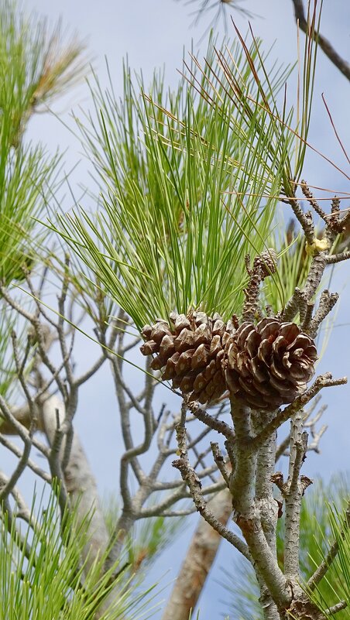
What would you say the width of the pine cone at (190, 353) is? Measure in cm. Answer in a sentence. Measured across, the pine cone at (190, 353) comes to 6 centimeters.
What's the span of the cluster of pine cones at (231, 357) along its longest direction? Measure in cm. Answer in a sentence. Physically, the cluster of pine cones at (231, 357) is about 11 centimeters in length.
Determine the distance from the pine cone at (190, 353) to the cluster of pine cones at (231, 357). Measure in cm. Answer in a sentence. The straight-line distance between the pine cone at (190, 353) and the cluster of pine cones at (231, 357) is 3 centimeters.
